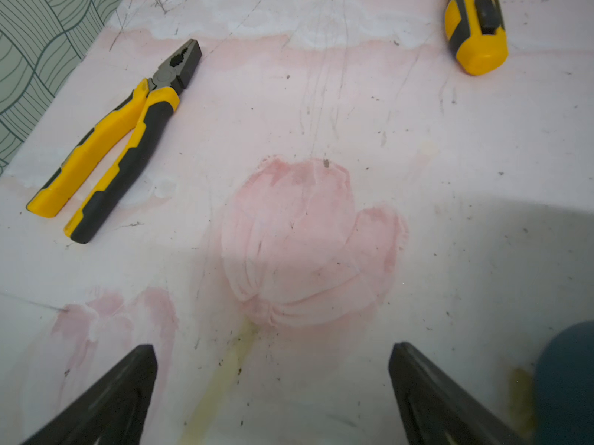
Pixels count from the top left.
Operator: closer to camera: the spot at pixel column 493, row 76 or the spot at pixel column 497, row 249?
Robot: the spot at pixel column 497, row 249
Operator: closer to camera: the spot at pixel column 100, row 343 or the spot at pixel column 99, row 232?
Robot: the spot at pixel column 100, row 343
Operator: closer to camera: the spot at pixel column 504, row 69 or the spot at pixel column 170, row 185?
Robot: the spot at pixel column 170, row 185
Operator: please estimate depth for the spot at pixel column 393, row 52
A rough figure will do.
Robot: approx. 216 mm
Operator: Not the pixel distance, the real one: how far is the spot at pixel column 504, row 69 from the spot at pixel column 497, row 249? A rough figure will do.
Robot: approx. 141 mm
